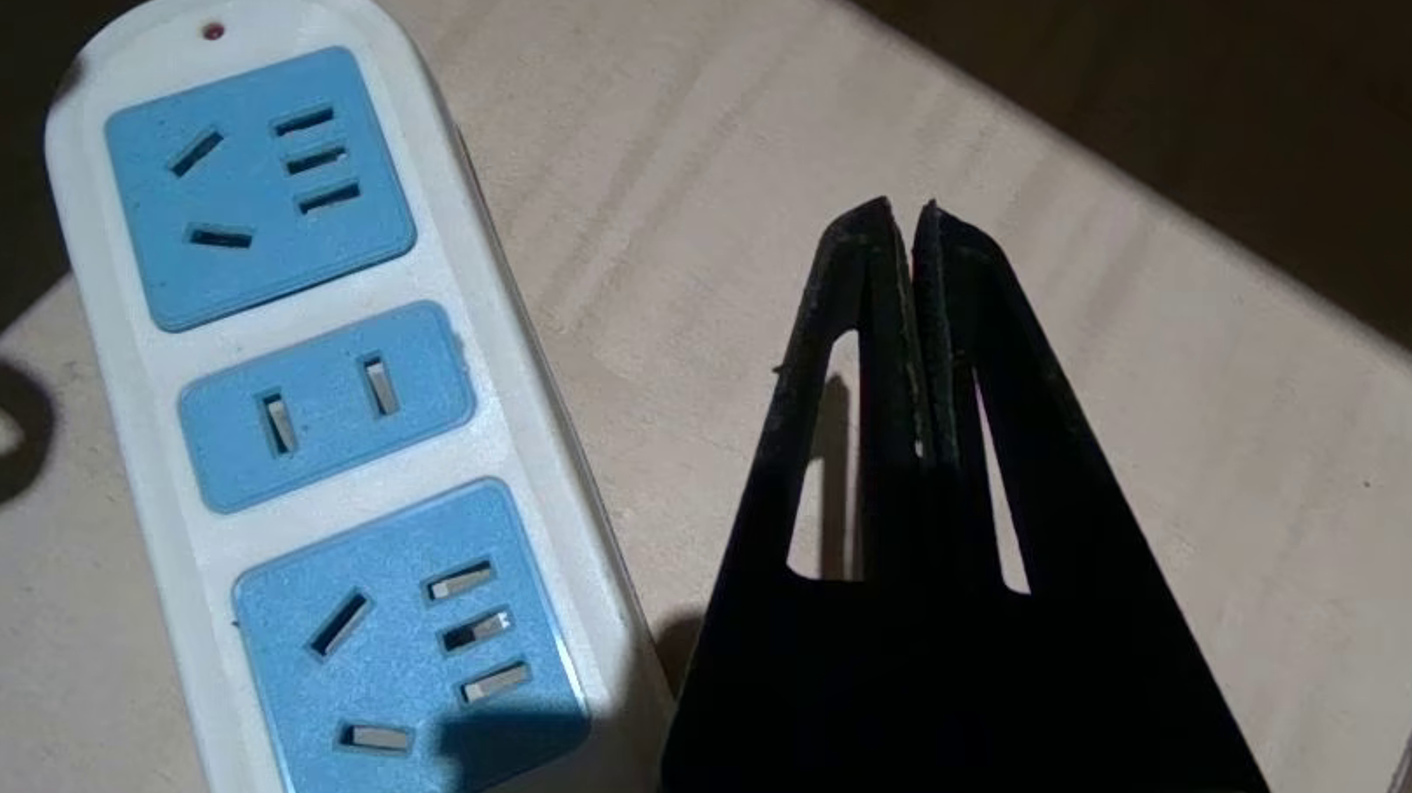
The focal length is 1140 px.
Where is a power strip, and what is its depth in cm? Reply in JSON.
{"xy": [397, 598], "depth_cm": 13.3}
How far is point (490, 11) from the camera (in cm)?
20.1
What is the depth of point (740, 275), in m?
0.184
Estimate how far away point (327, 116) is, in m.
0.157
